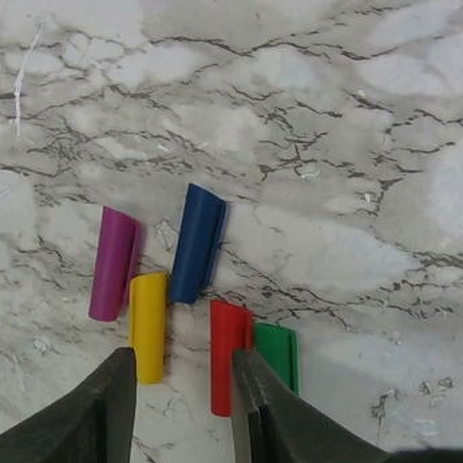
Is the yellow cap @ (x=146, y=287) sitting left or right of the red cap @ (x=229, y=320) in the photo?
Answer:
Left
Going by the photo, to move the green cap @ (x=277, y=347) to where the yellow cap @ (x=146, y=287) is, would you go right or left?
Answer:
Left
